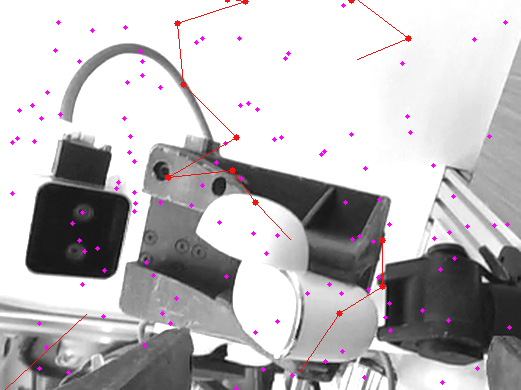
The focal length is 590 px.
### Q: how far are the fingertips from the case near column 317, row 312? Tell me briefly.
The fingertips are 0.011 m from the case near column 317, row 312.

